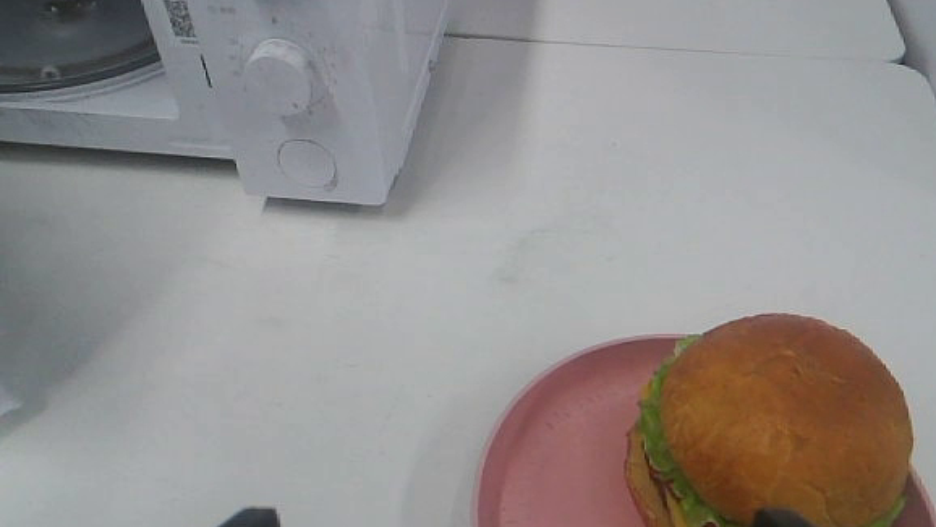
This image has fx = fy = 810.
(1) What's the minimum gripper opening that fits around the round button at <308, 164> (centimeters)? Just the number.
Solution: 3.5
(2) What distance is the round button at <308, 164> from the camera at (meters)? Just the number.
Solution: 0.502
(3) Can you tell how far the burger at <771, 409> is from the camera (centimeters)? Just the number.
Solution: 31.6
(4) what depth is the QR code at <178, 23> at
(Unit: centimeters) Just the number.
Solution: 44.1
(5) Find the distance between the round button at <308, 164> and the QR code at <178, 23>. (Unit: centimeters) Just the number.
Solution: 10.2
